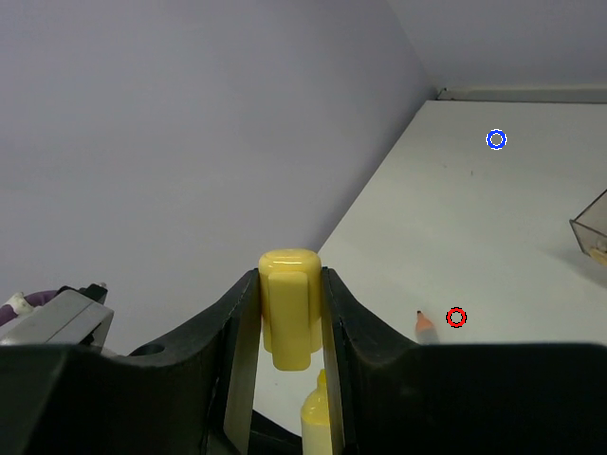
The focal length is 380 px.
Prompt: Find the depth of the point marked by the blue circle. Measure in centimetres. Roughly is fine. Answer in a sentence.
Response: Measured from the camera, the point marked by the blue circle is 56 cm away.

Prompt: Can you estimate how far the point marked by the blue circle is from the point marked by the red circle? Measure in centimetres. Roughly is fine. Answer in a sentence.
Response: A straight line from the point marked by the red circle to the point marked by the blue circle would be 28 cm long.

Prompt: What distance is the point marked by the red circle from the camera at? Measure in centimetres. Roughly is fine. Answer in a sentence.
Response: Measured from the camera, the point marked by the red circle is 45 cm away.

